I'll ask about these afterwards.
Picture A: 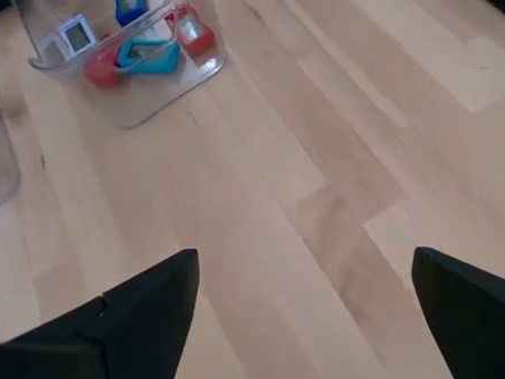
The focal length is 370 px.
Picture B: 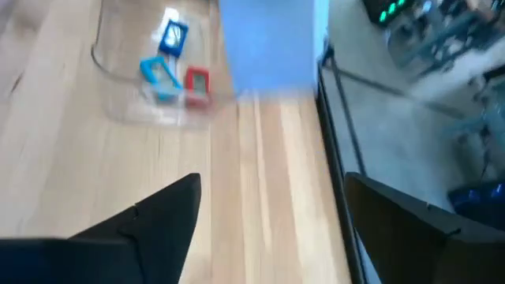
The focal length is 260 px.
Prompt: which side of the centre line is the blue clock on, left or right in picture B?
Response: Left

